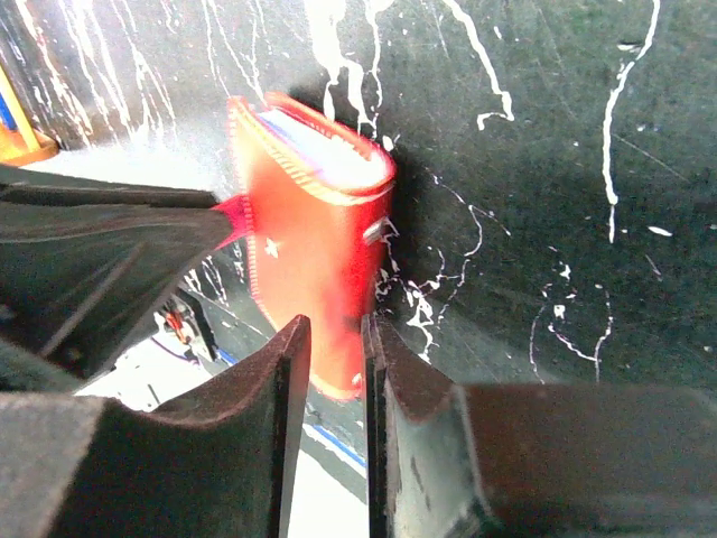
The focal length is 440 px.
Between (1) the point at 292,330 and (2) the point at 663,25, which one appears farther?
(1) the point at 292,330

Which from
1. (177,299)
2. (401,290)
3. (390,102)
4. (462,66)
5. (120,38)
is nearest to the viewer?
(462,66)

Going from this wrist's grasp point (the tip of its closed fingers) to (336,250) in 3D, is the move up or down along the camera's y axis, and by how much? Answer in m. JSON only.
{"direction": "up", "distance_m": 0.024}

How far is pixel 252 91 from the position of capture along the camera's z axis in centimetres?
17.8

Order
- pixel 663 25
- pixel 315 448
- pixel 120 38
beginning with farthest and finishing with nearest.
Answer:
pixel 315 448, pixel 120 38, pixel 663 25

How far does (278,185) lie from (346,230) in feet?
0.10

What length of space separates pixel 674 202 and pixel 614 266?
0.02m

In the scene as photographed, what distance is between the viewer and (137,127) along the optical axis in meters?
0.28

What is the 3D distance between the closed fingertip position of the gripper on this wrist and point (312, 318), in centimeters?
2.1

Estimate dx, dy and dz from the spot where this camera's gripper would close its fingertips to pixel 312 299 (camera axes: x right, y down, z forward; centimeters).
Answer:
(-0.9, -0.7, 1.3)

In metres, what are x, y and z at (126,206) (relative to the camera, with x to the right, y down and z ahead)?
(-0.078, -0.022, 0.147)

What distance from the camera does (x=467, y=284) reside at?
0.15 meters

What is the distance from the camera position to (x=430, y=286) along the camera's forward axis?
0.16 meters

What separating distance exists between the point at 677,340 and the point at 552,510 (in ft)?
0.33

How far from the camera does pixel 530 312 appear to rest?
0.439 feet

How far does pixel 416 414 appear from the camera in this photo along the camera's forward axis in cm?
6.5

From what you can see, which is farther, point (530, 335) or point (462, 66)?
point (530, 335)

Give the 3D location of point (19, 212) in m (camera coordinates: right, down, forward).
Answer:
(-0.095, -0.017, 0.122)

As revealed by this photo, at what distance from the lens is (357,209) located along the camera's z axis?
0.12 meters

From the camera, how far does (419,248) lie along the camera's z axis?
0.505 ft

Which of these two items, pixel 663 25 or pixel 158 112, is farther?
pixel 158 112

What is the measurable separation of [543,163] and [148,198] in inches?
5.19

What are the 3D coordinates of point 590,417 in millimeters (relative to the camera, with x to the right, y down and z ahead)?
(18, 11, 33)

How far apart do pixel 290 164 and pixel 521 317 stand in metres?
0.09

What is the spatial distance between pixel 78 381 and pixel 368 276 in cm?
10.4

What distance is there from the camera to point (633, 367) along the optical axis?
118 millimetres

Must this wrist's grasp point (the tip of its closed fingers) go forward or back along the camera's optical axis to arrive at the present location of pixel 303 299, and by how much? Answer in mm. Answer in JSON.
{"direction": "forward", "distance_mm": 19}
